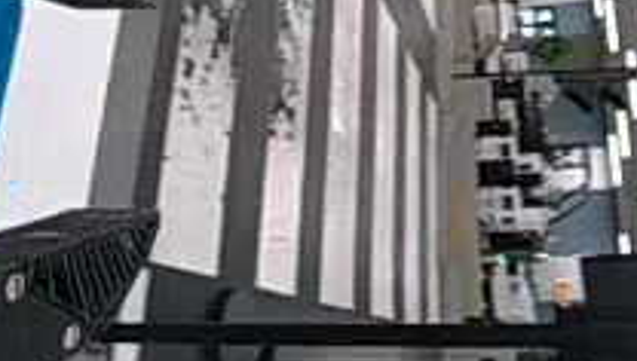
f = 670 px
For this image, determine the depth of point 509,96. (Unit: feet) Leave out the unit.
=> 31.3
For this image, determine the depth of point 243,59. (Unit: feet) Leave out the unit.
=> 8.4
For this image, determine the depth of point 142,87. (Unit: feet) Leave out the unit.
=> 6.4
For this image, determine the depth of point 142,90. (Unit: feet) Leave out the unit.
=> 6.4
